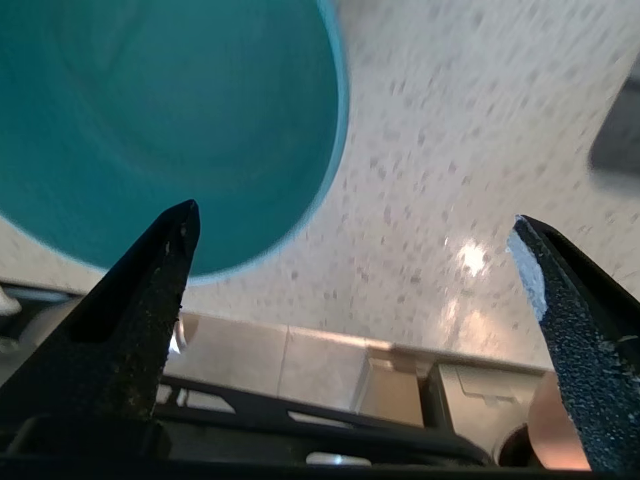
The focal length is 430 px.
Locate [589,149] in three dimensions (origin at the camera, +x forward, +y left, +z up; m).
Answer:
(0.165, -0.104, 0.035)

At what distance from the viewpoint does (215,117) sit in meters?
0.16

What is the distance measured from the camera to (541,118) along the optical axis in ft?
0.53

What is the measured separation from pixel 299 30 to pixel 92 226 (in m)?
0.10

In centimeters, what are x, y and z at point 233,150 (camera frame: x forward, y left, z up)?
(16.9, 3.4, 3.5)

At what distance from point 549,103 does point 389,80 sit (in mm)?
60

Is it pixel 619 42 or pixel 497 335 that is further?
pixel 497 335

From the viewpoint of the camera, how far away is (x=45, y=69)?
0.15m

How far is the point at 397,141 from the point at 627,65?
8.4cm

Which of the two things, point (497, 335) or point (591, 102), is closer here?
point (591, 102)

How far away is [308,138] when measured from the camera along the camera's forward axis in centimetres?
15.8

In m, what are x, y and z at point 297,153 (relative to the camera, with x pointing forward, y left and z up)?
(0.161, 0.009, 0.033)

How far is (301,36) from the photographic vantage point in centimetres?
14.9

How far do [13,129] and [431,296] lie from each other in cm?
18.1

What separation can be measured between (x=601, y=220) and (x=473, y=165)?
6.1 cm

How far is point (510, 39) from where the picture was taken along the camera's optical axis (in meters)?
0.15

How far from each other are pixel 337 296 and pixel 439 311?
5.0 centimetres

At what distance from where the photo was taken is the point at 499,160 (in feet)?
0.56

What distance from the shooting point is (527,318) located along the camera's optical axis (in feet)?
0.68

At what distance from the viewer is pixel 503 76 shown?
155 mm

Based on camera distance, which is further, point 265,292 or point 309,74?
point 265,292
